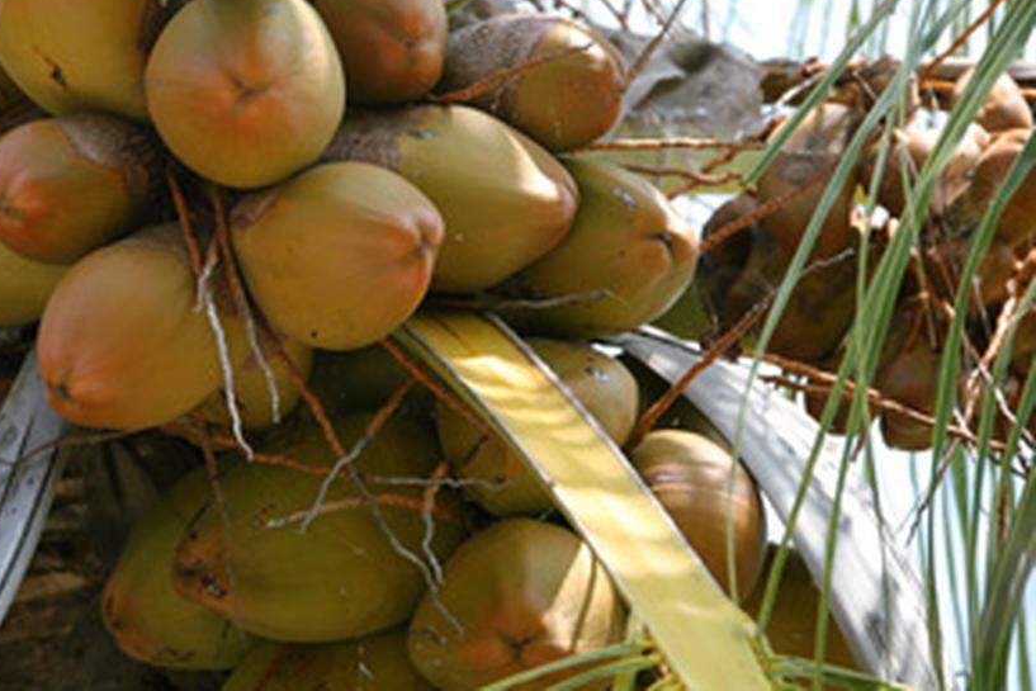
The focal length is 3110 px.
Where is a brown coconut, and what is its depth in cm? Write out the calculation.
Location: (471, 185)
Edges: (351, 112), (558, 242)
Size in pixels = √((558 − 351)² + (242 − 112)²) = 244 px
Actual size ≈ 19.3 cm
Distance = focal length × actual size / size in pixels = 3110 × 19.3 / 244 = 246.0 cm
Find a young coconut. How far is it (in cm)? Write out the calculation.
Location: (323, 552)
Edges: (178, 591), (449, 491)
Size in pixels = √((449 − 178)² + (591 − 491)²) = 289 px
Actual size ≈ 22.7 cm
Distance = focal length × actual size / size in pixels = 3110 × 22.7 / 289 = 244.3 cm
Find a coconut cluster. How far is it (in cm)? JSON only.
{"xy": [280, 266], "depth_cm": 232.3}
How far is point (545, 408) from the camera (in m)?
2.35
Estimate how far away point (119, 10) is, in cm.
237.0
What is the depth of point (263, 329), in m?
2.39
